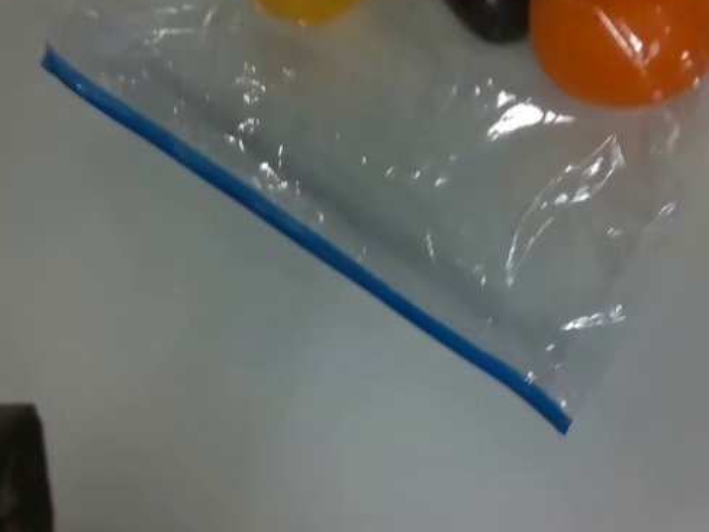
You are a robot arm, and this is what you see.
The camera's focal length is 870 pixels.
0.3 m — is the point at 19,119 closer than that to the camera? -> no
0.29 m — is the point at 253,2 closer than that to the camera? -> no
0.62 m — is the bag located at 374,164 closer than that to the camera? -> yes
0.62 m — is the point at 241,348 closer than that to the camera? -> yes
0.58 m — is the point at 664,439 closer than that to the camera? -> yes
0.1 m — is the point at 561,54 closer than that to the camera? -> no
